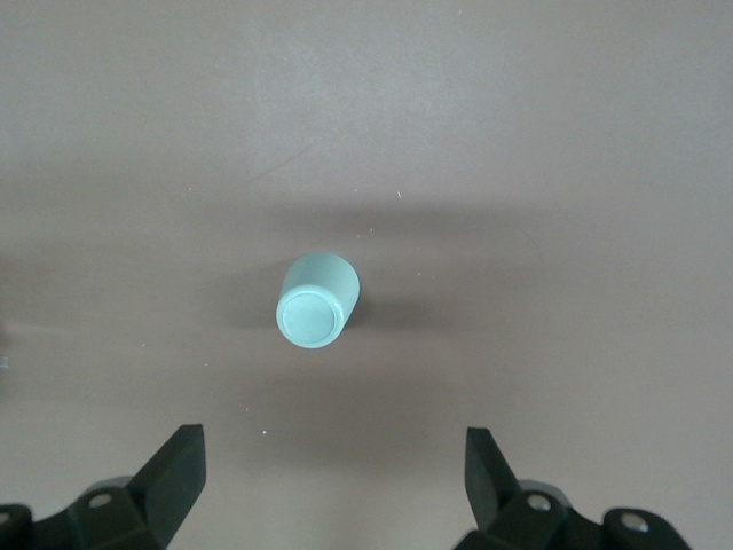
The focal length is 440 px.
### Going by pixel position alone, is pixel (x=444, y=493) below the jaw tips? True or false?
true

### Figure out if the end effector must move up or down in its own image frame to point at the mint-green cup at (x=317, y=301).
up

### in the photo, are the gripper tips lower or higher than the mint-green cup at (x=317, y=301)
lower

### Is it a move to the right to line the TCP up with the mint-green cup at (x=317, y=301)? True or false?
false

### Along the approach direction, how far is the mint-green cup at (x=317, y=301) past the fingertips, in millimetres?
198 millimeters

